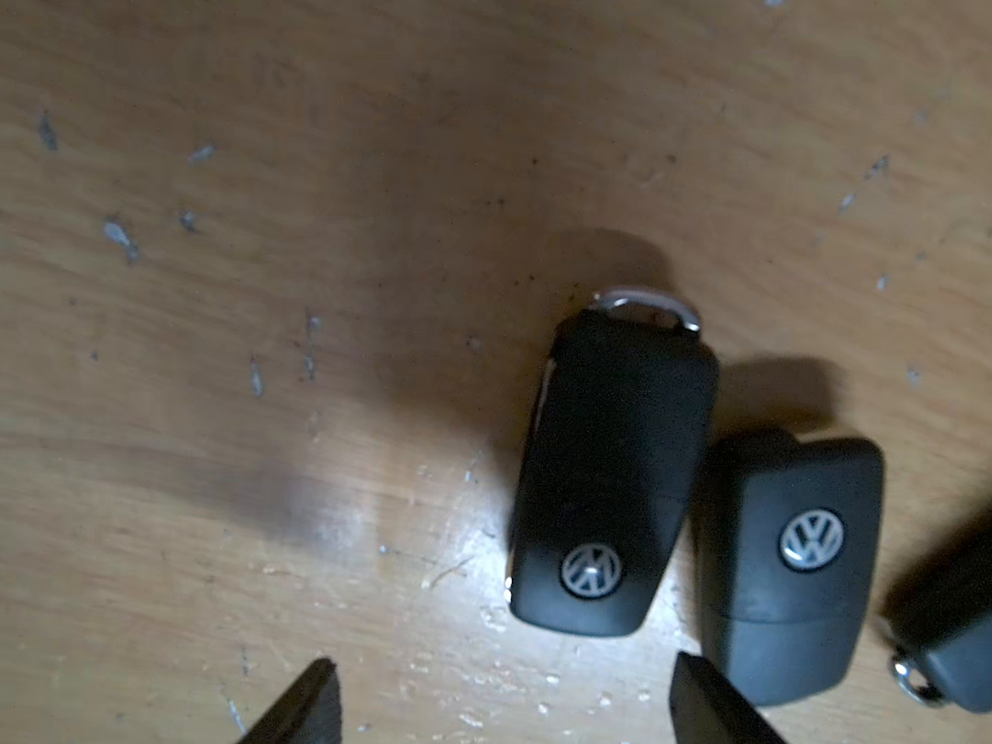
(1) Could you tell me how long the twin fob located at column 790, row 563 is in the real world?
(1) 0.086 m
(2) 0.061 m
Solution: 2
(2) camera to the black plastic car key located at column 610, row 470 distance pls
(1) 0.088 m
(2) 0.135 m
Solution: 1
